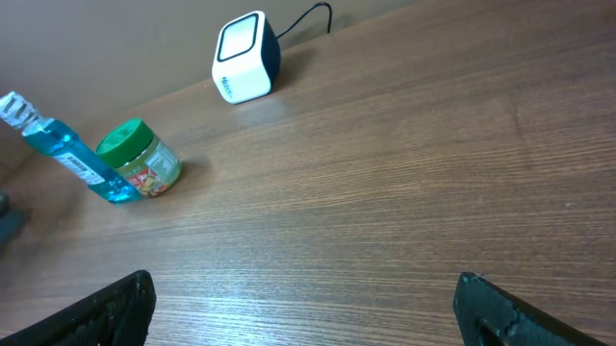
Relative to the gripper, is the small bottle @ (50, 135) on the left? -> yes
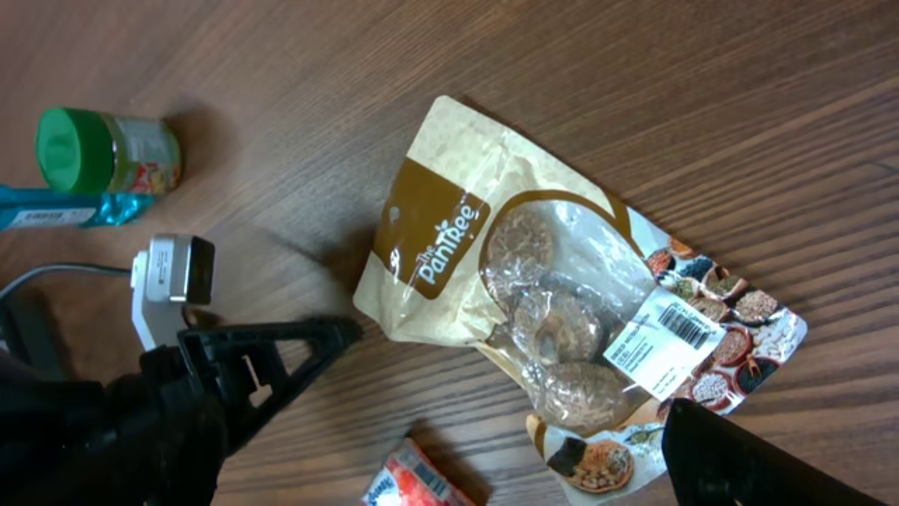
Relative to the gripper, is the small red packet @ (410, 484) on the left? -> yes
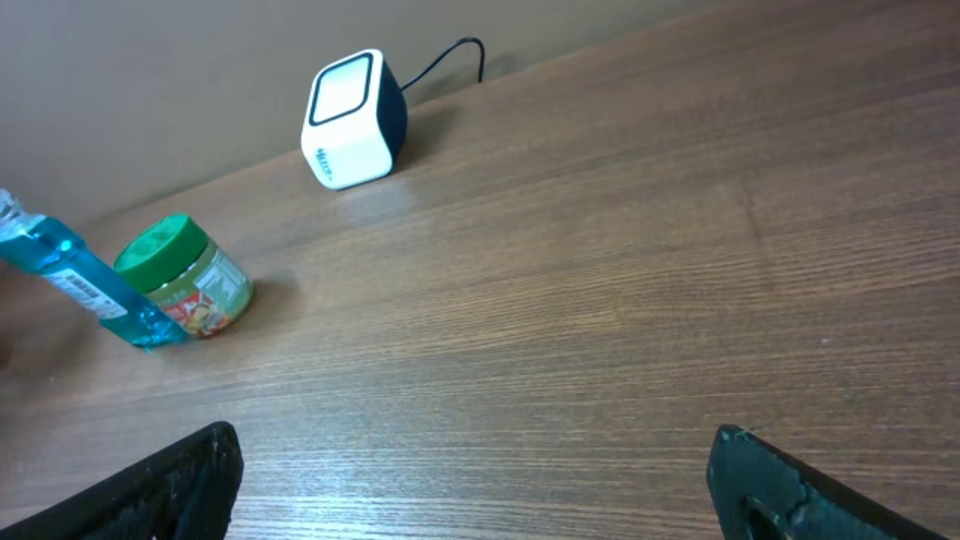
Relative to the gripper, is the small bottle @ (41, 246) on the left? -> yes
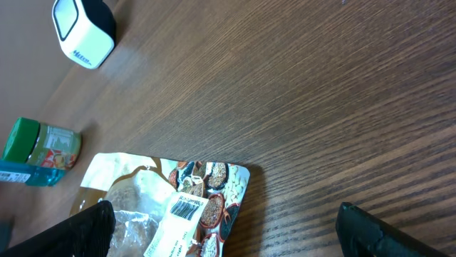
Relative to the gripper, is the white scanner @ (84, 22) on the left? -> yes
